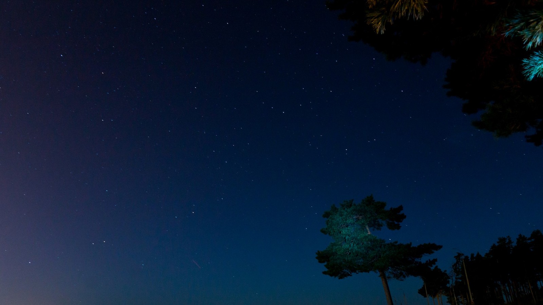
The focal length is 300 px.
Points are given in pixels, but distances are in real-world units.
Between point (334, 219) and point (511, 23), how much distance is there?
21759 mm

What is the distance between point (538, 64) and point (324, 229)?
23.0 metres

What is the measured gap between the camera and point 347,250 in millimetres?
22062

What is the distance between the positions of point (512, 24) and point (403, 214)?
2277 centimetres

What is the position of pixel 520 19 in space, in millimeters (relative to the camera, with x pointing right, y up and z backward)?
(2425, 1303, -2926)

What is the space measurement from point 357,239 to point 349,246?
82 cm

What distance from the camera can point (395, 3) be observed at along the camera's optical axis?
295 centimetres

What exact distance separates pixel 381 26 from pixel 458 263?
1758 inches

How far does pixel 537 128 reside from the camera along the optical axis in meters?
6.30

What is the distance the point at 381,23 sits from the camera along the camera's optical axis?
10.5ft

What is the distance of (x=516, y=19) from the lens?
296 cm

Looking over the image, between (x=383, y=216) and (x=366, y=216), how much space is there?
123 cm

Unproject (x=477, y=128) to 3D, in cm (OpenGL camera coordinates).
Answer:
(480, 56, -698)

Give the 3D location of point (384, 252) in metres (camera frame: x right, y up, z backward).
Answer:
(7.77, -6.95, -20.72)

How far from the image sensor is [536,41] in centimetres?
283

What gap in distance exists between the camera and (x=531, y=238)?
115 ft

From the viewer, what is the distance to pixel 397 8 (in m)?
2.93

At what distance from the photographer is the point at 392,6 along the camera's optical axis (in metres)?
2.98
